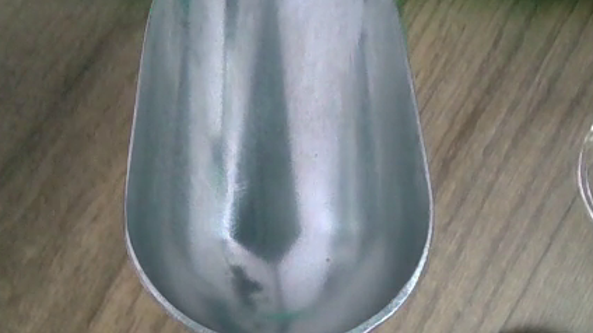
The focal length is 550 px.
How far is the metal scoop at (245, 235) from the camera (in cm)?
9.8
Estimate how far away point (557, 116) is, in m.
0.258
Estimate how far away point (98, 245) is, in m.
0.239
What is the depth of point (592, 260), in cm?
25.4
